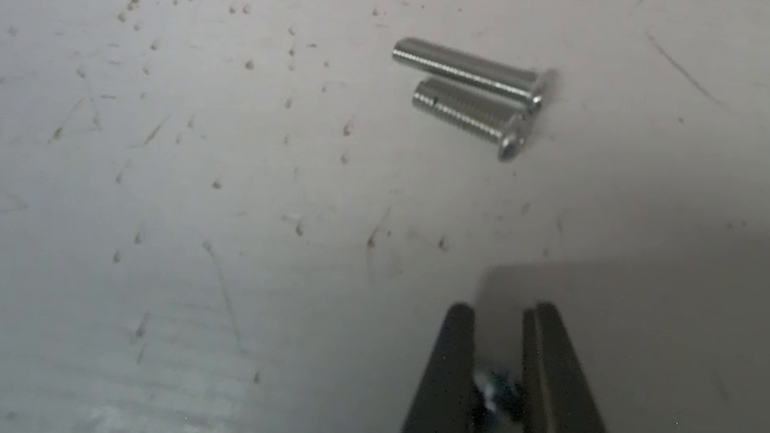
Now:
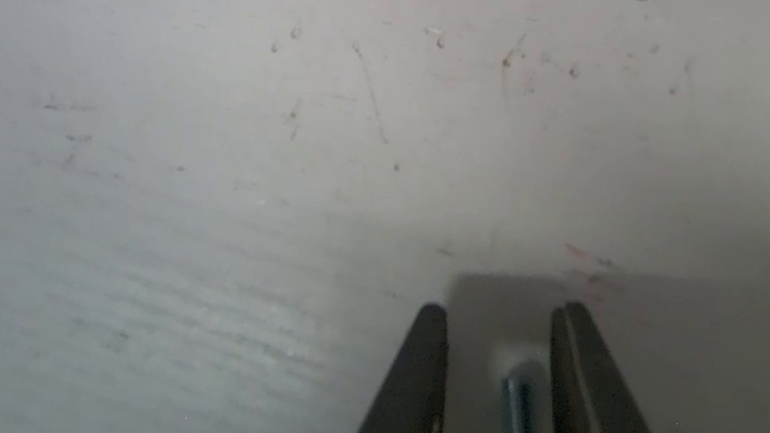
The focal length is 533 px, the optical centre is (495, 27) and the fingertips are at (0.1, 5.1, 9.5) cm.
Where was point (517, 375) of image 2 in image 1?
out of view
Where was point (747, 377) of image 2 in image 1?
out of view
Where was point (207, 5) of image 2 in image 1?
[39, 216]
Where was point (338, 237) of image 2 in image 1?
out of view
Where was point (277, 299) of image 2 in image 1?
out of view
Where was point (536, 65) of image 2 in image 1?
[403, 241]
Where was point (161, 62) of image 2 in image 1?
out of view
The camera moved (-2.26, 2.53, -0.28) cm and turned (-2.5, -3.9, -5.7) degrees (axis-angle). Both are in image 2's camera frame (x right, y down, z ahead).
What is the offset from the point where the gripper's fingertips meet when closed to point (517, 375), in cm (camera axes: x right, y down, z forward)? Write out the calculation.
Match in image 1: out of view, so can't triangulate
Depth by eye ≈ 9.6 cm
Right of the camera ≈ 0.4 cm
Down from the camera ≈ 5.9 cm
Offset = (right, down, depth) - fingertips = (0.4, 5.9, 9.6) - (0.1, 5.1, 9.5) = (0.3, 0.8, 0.1) cm
Between the fingers? yes
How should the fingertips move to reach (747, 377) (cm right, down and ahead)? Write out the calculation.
Match in image 1: out of view, so can't triangulate
Depth by eye ≈ 9.5 cm
Right of the camera ≈ 4.5 cm
Down from the camera ≈ 5.9 cm
Offset = (right, down, depth) - fingertips = (4.5, 5.9, 9.5) - (0.1, 5.1, 9.5) = (4.4, 0.8, 0.0) cm
Between the fingers? maybe
